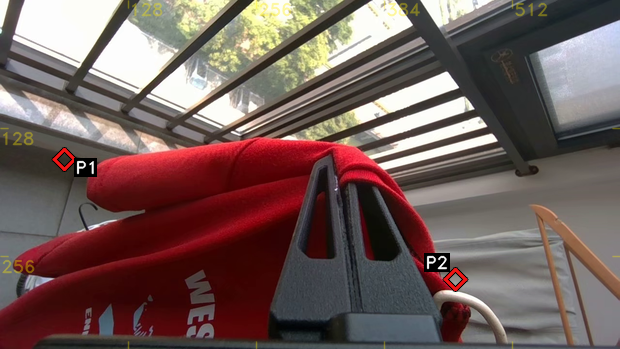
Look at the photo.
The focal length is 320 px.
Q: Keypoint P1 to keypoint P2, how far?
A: 135.6 centimetres
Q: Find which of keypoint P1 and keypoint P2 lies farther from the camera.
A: keypoint P1
